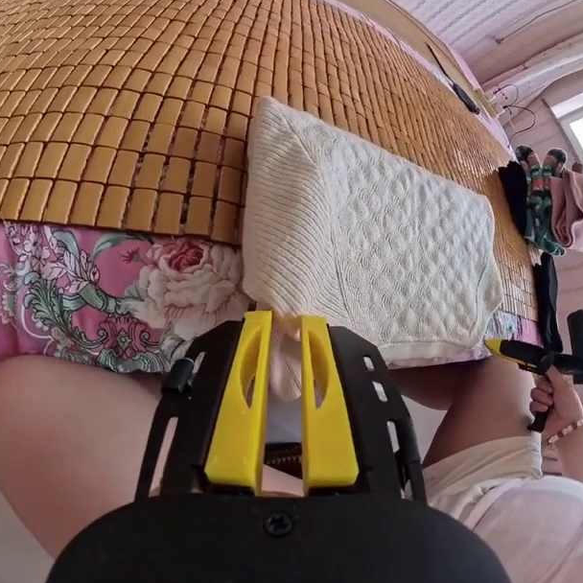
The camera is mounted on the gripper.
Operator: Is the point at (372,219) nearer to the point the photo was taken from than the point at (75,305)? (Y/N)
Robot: N
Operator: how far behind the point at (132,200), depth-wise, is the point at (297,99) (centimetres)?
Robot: By about 13.3 centimetres.
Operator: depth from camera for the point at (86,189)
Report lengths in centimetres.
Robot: Its depth is about 19.8 centimetres.
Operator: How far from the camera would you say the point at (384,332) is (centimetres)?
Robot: 31.2 centimetres.
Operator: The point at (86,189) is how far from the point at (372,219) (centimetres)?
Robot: Just about 30.0 centimetres.
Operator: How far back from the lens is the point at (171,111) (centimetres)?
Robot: Its depth is about 24.9 centimetres.
